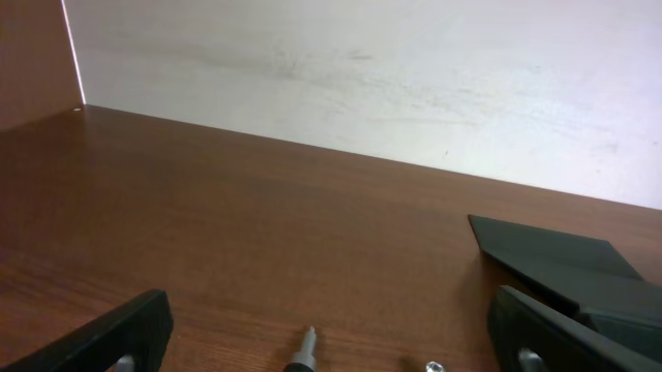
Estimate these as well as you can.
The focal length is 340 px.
**Question:** Where does the screwdriver sit, left or right, with respect to the gripper?
**Answer:** left

**Question:** Tell me whether the screwdriver is above or below the gripper axis in the wrist view, and how far. Roughly is fine.
**Answer:** 15 cm down

**Question:** What is the depth gap between the gripper fingertips and the screwdriver, along the approach direction only? Roughly is fine.
**Answer:** 9 cm

